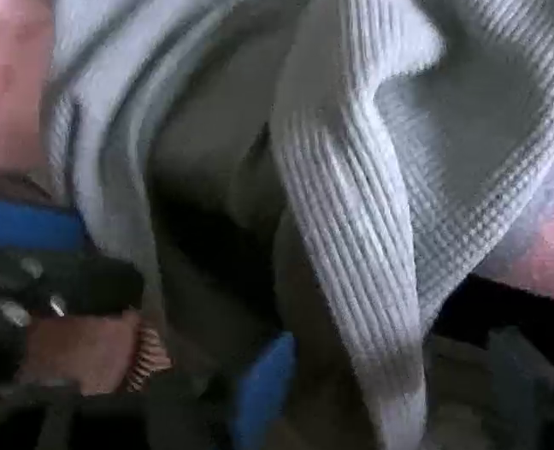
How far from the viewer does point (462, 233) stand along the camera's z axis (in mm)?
152

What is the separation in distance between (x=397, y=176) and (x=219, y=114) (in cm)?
7.4

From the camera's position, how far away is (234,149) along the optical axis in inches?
7.63

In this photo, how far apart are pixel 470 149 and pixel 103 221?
0.125 meters

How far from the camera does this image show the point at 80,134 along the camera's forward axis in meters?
0.212

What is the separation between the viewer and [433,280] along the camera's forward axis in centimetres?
15.5

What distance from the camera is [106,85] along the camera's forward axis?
212 mm

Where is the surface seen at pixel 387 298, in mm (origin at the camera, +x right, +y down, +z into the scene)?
(26, 18, 150)

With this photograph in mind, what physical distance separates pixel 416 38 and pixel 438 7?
1.3 cm

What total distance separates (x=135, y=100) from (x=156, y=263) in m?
0.054

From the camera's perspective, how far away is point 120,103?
21.2cm

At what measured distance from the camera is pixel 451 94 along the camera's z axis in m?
0.165

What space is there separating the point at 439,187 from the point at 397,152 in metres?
0.015

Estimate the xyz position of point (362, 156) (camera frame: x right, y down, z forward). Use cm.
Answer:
(2.0, -1.6, 15.1)

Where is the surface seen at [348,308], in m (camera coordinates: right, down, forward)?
(0.017, 0.020, 0.153)

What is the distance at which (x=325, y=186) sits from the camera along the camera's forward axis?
0.504 feet

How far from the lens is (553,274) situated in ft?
0.520
